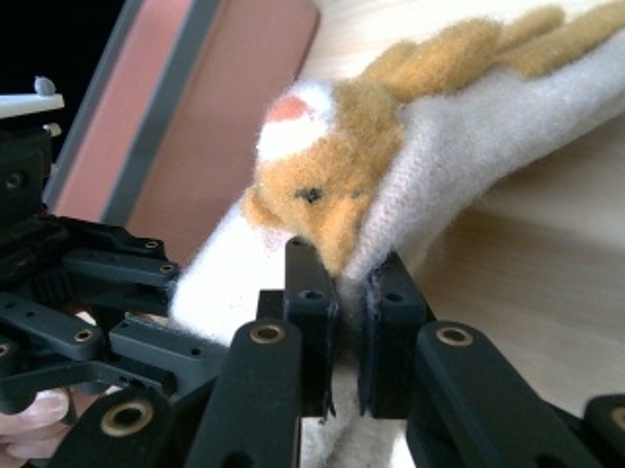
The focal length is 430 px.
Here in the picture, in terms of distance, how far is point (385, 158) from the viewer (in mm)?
93

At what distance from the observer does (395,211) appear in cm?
9.2

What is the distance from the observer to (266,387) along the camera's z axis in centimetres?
5.4

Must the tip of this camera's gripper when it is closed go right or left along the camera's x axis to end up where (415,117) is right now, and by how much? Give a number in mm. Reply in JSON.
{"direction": "right", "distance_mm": 19}

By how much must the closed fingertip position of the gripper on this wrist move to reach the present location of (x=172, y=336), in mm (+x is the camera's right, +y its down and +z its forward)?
(-42, 22, 3)

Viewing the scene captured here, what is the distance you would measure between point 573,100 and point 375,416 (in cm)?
8.4

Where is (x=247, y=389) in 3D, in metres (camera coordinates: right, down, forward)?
(-0.008, 0.020, 0.054)

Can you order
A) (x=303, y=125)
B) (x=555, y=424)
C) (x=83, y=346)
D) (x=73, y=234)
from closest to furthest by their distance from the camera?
(x=555, y=424)
(x=303, y=125)
(x=83, y=346)
(x=73, y=234)

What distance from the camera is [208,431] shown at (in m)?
0.047

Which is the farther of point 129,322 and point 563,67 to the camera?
point 129,322

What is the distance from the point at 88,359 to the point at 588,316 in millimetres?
155

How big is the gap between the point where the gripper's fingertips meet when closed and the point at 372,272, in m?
0.024

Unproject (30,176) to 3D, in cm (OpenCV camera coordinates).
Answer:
(-11.8, -2.4, 17.1)

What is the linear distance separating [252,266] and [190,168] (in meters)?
0.159

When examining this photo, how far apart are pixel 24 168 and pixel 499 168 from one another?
0.174 metres

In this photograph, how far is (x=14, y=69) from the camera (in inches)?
31.64

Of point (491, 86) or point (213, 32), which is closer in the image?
point (491, 86)

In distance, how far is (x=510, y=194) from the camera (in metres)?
0.168

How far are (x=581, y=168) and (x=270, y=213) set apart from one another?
11.4 centimetres

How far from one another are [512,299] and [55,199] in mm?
378

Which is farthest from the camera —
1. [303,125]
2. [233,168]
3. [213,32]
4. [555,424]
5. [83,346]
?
[233,168]

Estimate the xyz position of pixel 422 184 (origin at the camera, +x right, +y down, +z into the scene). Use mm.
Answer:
(24, -11, 92)

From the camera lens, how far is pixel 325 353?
0.076m

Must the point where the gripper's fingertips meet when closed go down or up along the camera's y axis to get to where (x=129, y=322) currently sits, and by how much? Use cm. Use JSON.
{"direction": "down", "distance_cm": 2.1}

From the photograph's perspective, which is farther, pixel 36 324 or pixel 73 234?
pixel 73 234

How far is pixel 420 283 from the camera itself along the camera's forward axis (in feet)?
0.600

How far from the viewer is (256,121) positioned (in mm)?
284
